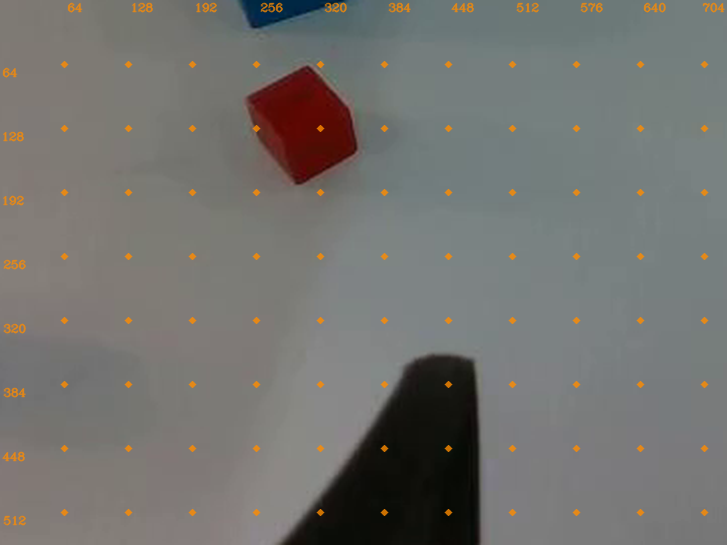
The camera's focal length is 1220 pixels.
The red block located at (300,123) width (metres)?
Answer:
0.036
